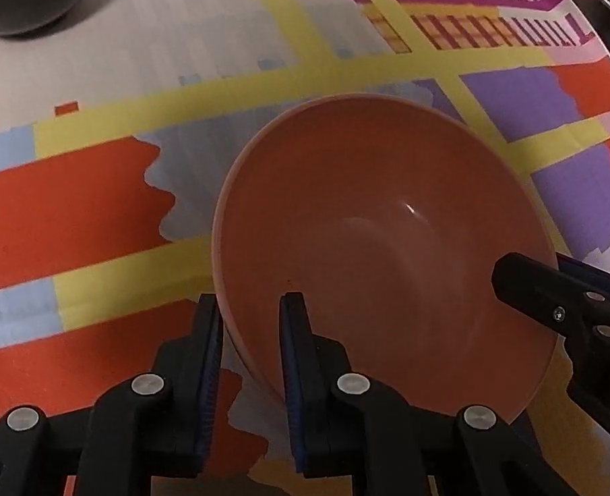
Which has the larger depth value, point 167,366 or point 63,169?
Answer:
point 63,169
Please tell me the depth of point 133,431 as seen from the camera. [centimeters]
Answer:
6.4
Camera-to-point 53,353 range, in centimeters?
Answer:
13.7
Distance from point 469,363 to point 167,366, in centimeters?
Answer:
11.6
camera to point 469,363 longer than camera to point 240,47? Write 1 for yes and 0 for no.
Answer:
0
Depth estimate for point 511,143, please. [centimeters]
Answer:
24.3
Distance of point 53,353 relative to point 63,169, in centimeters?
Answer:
8.5
